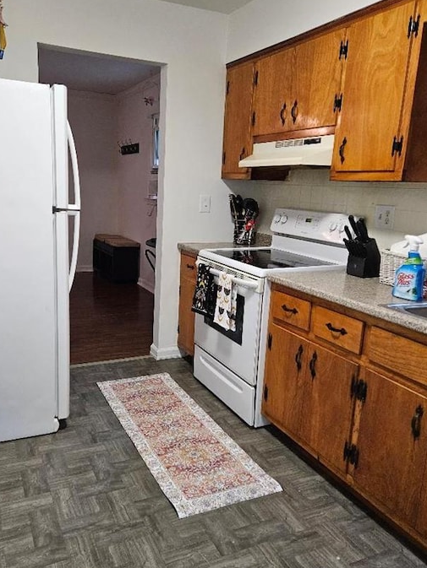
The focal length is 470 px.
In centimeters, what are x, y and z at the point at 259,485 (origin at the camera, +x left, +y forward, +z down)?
(-21, 215, 92)

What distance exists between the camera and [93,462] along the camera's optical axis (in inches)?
88.6

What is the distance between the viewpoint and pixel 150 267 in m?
6.01

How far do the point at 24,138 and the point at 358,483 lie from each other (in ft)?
6.96

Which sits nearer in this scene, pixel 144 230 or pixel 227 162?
pixel 227 162

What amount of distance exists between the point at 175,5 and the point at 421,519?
3324mm

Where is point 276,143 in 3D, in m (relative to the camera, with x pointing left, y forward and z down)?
(-0.40, 3.02, -0.90)

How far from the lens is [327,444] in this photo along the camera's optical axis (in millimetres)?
2144

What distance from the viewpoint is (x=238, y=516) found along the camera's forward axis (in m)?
1.94

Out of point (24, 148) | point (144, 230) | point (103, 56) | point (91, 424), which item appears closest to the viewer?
point (24, 148)

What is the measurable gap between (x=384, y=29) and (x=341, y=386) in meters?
1.66

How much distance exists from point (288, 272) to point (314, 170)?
945mm

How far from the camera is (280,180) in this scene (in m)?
3.41

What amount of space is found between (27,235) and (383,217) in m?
1.86

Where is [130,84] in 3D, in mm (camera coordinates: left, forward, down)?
(1065, 6027, -2557)

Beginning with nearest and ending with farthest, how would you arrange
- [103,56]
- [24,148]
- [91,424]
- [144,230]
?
[24,148], [91,424], [103,56], [144,230]

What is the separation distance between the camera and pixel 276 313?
2464 mm

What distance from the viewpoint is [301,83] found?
2791 millimetres

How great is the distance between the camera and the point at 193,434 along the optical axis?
2554 mm

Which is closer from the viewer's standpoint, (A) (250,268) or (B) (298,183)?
(A) (250,268)

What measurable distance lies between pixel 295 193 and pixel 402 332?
5.80ft

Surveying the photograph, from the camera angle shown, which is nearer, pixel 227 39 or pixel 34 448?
pixel 34 448

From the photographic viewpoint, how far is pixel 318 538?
6.07 ft
